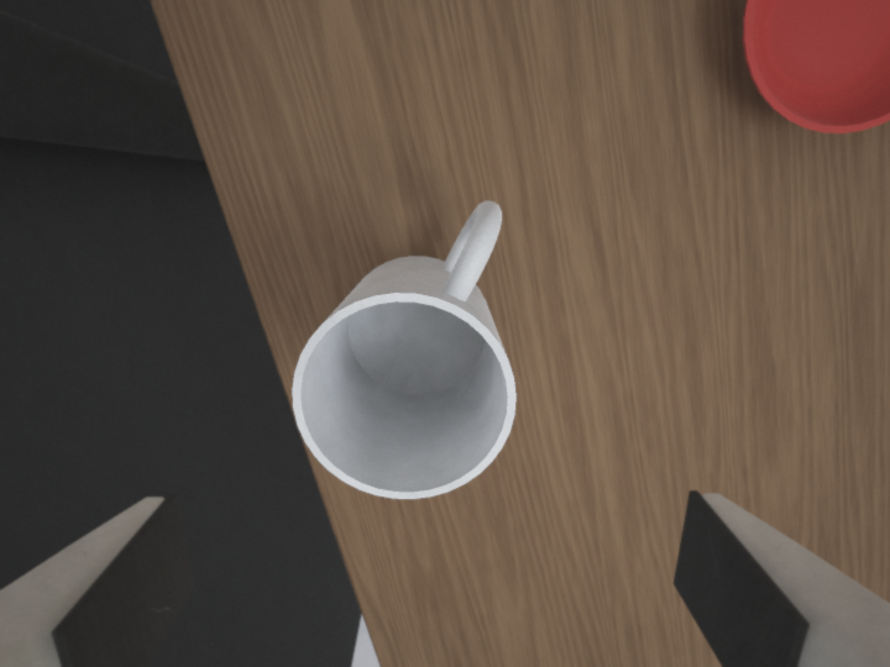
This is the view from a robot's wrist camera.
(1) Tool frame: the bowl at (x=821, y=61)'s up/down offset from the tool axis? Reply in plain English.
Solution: Nudge it 104 mm up.
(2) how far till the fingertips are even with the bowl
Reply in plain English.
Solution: Around 192 mm forward.
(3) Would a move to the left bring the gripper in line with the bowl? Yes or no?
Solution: no
